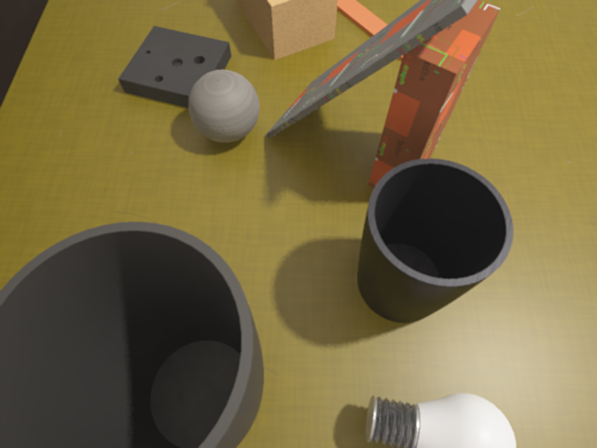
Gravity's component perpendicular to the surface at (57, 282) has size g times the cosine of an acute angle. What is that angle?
Approximately 90°.
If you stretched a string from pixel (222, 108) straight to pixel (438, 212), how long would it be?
Approximately 17.3 cm.
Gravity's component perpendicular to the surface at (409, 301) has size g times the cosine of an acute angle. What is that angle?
Approximately 87°.
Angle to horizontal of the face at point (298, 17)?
Approximately 90°.
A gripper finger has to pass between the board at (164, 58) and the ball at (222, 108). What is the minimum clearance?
Approximately 0.7 cm.
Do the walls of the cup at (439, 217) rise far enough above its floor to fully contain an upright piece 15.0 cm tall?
No.
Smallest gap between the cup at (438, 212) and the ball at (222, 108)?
Approximately 13.0 cm.
